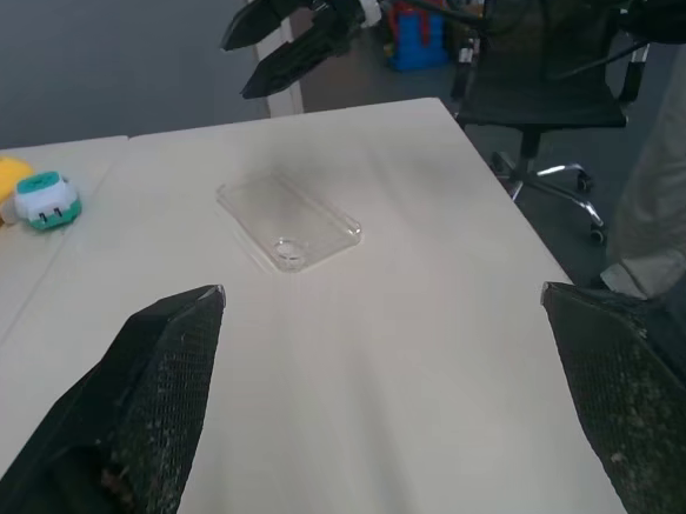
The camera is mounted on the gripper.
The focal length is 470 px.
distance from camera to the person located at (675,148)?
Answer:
Roughly 925 mm from the viewpoint.
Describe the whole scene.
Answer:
A clear plastic case-like object lies on a white table, with small colourful toy-like objects at the left edge. Dark gripper fingers show at the lower left and right, and another dark gripper reaches in from the top. Beyond the table are a black office chair and part of someone in grey trousers.
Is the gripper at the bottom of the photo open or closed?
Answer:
The gripper is open, with its two dark fingers spread wide apart.
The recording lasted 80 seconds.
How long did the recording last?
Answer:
80 seconds
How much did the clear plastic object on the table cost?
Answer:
I can't tell its price from the photo.
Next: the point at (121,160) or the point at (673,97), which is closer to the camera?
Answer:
Should be the point at (121,160).
